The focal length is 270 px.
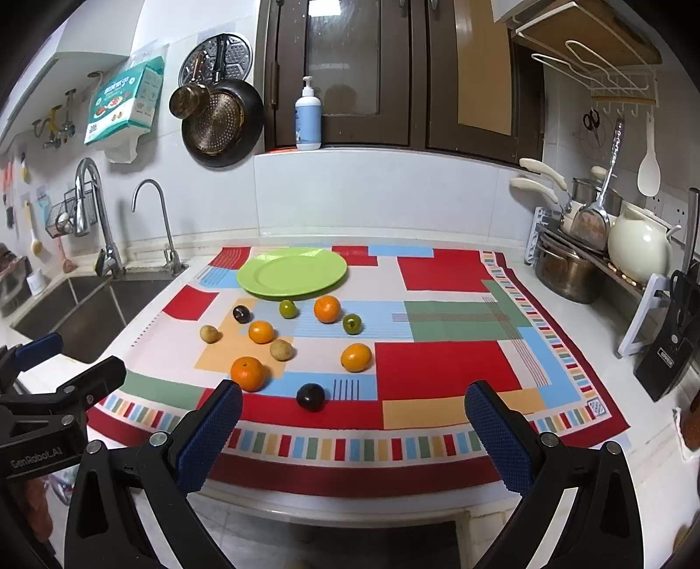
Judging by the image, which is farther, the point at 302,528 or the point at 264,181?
the point at 264,181

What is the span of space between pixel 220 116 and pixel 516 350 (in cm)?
72.2

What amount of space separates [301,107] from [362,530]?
27.74 inches

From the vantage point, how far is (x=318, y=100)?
0.478 m

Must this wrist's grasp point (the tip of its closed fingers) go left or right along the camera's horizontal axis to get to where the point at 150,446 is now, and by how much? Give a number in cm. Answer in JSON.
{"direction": "left", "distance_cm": 6.3}

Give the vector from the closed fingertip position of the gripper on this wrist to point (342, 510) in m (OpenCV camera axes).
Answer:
(-0.010, 0.135, 0.042)

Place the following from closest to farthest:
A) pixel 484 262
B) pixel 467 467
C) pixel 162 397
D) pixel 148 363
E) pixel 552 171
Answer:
pixel 467 467, pixel 162 397, pixel 148 363, pixel 552 171, pixel 484 262

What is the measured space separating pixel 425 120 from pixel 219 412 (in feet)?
2.279

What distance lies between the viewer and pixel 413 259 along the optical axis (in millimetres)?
604

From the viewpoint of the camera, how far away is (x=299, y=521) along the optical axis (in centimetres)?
16.6

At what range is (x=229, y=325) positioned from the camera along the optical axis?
384mm

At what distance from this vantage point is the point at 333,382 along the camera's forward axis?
299 millimetres

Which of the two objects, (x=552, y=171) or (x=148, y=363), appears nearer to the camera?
(x=148, y=363)

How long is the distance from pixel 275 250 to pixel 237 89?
1.298 ft

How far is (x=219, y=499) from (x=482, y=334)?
1.295 feet

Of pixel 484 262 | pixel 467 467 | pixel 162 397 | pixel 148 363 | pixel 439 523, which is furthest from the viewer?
pixel 484 262

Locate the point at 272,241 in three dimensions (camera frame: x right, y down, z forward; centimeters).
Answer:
(-20.0, -14.5, 62.9)

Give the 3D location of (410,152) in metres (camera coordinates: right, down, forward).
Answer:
(0.125, -0.330, 0.527)

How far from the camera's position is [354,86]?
50.8 centimetres

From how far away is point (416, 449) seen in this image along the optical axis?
22.3 cm

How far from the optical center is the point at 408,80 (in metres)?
0.479

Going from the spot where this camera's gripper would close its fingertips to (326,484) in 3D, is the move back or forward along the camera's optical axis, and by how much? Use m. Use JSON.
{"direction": "forward", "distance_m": 0.063}

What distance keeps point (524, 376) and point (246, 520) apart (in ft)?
1.188

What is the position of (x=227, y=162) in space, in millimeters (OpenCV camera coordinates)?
(-296, -324, 521)

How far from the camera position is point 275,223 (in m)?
0.621

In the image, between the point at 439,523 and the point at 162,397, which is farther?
the point at 162,397

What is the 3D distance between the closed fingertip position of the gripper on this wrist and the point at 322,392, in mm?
150
